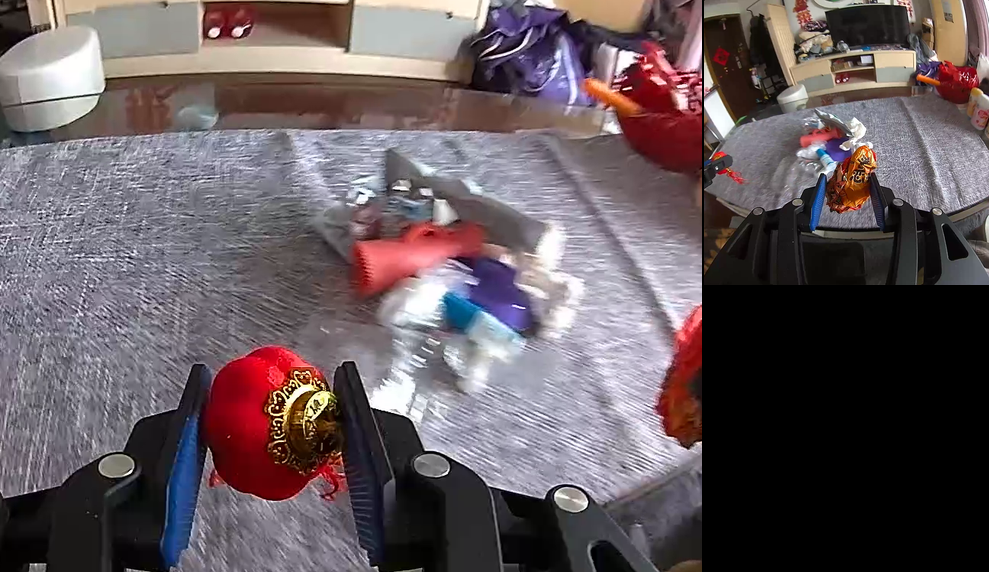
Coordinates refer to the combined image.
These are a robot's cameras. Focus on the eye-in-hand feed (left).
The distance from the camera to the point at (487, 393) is eleven inches.
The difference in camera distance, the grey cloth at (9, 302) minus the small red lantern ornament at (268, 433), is seven inches.
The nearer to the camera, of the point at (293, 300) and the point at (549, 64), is the point at (293, 300).
